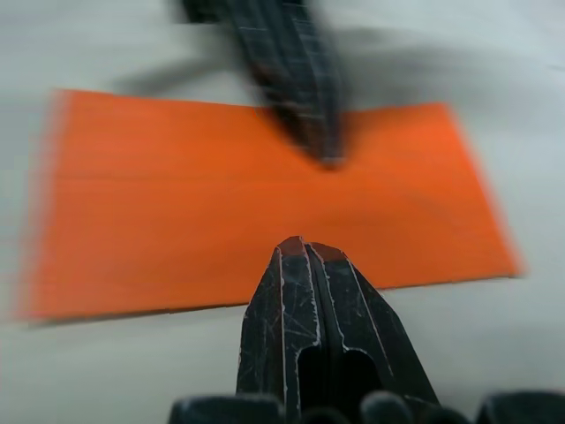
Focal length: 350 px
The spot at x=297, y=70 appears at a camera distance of 4.5 in.
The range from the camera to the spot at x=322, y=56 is 4.6 in.
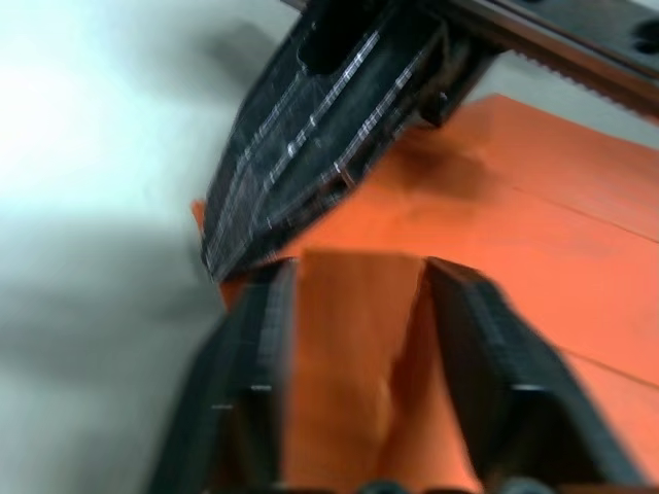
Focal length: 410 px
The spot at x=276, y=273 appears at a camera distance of 3.2 in.
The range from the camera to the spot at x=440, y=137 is 5.5 in.
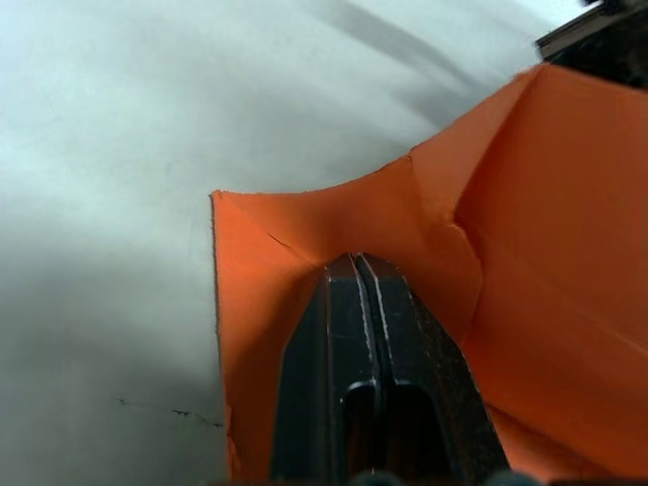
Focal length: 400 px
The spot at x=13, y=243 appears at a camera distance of 3.3 in.
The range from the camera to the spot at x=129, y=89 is 4.4 in.
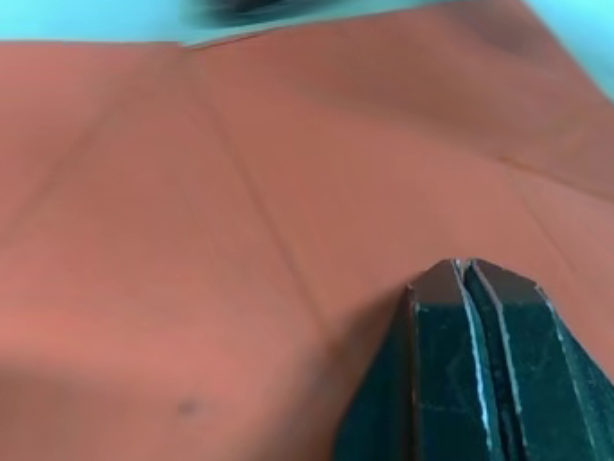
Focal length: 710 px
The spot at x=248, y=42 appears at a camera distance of 4.7 in.
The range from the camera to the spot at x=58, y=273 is 3.6 in.
